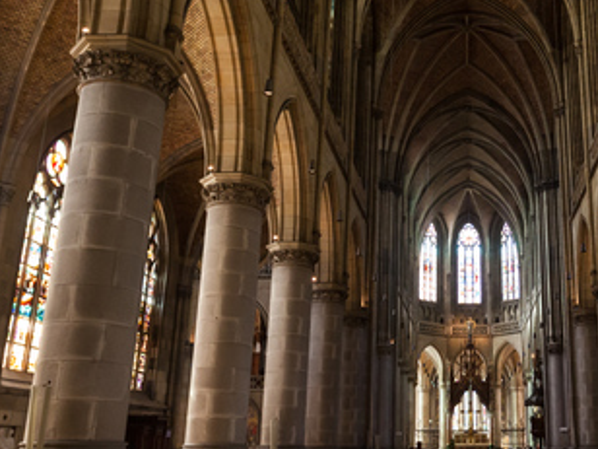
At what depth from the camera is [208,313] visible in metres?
12.4

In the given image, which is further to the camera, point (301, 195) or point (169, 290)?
point (169, 290)

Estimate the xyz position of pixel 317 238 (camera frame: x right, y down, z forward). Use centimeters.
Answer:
(50, 31, 1716)

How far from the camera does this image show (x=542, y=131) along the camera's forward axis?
3274 cm

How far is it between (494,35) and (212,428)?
25.3 m

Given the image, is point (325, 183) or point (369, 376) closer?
point (325, 183)

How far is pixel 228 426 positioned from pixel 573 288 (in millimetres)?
16439

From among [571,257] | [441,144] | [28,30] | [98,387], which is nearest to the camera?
[98,387]

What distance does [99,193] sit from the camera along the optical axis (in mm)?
8672

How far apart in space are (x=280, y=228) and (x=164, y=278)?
9687mm

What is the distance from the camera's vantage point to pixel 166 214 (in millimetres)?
25628

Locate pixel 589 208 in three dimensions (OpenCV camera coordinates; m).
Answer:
(8.73, -0.47, 21.13)

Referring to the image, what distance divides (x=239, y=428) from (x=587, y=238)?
1399 centimetres

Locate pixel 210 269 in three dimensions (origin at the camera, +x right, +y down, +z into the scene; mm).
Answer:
(-1334, 727, 12683)

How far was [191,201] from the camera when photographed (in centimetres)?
2605

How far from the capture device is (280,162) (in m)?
17.0

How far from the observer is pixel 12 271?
16.6 meters

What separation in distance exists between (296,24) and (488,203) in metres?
36.9

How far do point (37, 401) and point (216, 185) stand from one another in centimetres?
561

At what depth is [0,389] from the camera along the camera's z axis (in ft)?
53.4

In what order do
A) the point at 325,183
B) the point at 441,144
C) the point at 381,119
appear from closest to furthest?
1. the point at 325,183
2. the point at 381,119
3. the point at 441,144

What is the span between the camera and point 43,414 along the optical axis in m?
8.05

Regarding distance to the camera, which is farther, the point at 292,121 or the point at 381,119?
the point at 381,119
